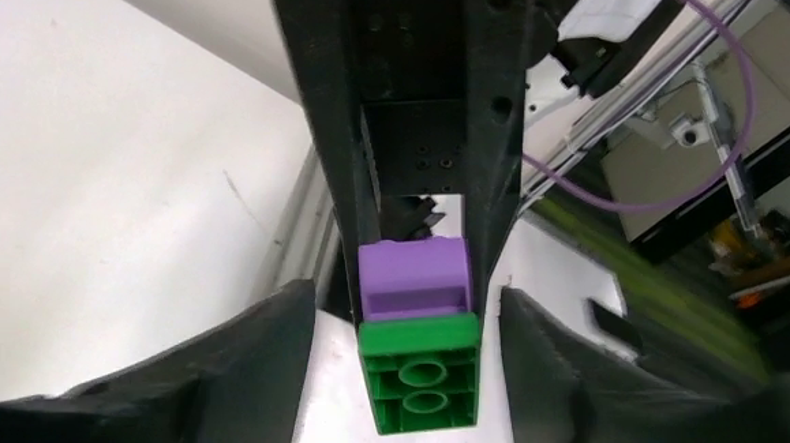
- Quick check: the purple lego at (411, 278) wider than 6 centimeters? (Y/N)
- N
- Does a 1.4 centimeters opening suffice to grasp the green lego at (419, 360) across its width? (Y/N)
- N
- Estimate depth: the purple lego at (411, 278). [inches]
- 6.3 inches
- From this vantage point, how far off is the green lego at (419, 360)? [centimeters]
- 15.7 centimeters
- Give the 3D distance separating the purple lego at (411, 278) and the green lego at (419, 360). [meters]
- 0.024 meters
